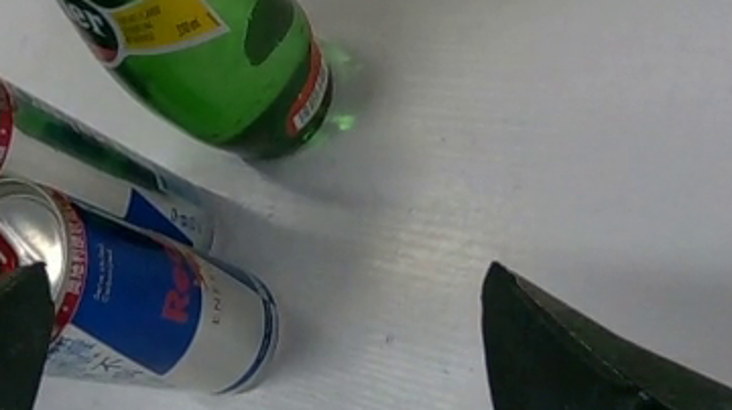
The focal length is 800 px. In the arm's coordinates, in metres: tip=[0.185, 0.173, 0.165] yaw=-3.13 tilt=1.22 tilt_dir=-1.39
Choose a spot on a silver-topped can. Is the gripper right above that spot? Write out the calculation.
Silver-topped can: at (149, 311)
Where the gripper would land: (472, 364)
Gap right in the picture: about -0.073 m
Gap up in the picture: about 0.010 m
Picture right, in the arm's axes = (cos(yaw), sin(yaw)) = (cos(-3.13), sin(-3.13)) = (-1.000, -0.012)
Picture up, in the arm's axes = (-sin(yaw), cos(yaw)) = (0.012, -1.000)
Move = gap right * picture right + gap up * picture up = -0.073 * (-1.000, -0.012) + 0.010 * (0.012, -1.000) = (0.073, -0.009) m
New position = tip + move = (0.185, 0.173) + (0.073, -0.009) = (0.258, 0.164) m
Distance to move = sqrt(0.073^2 + (-0.009)^2) = 0.074 m
Lined up (within 0.02 m)? 0.074 >= 0.02, so no
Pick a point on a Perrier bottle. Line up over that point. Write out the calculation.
Perrier bottle: at (173, 3)
Where the gripper would land: (472, 364)
Gap right in the picture: about -0.056 m
Gap up in the picture: about 0.099 m
Picture right, in the arm's axes = (cos(yaw), sin(yaw)) = (cos(-3.13), sin(-3.13)) = (-1.000, -0.012)
Picture up, in the arm's axes = (-sin(yaw), cos(yaw)) = (0.012, -1.000)
Move = gap right * picture right + gap up * picture up = -0.056 * (-1.000, -0.012) + 0.099 * (0.012, -1.000) = (0.057, -0.098) m
New position = tip + move = (0.185, 0.173) + (0.057, -0.098) = (0.242, 0.075) m
Distance to move = sqrt(0.057^2 + (-0.098)^2) = 0.113 m
Lined up before the move (within 0.02 m)? 0.113 >= 0.02, so no
